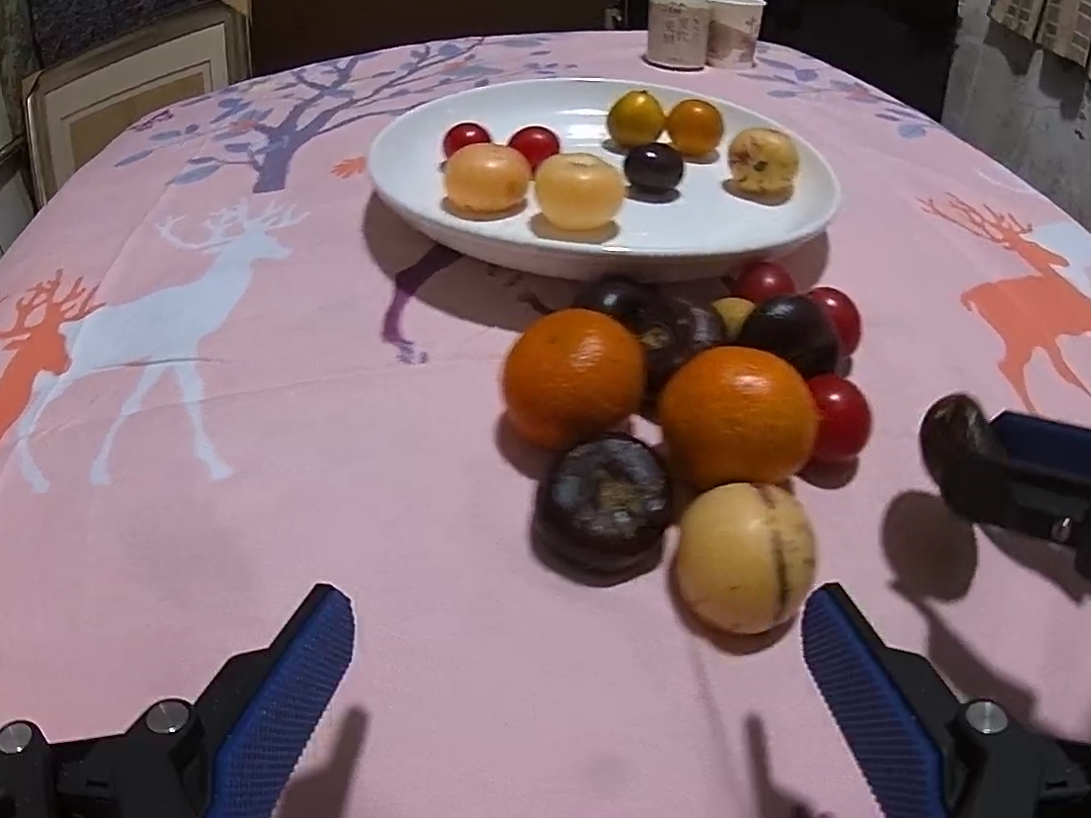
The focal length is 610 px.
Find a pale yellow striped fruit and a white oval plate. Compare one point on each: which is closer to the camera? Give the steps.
Pale yellow striped fruit: pixel (742, 555), depth ≈ 14.1 cm
White oval plate: pixel (408, 173), depth ≈ 30.3 cm
Comparison: 14.1 < 30.3
Answer: pale yellow striped fruit
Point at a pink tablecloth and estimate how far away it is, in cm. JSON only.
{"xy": [209, 491], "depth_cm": 17.8}
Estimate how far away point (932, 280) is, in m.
0.288
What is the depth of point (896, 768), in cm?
6.9
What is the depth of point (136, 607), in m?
0.145
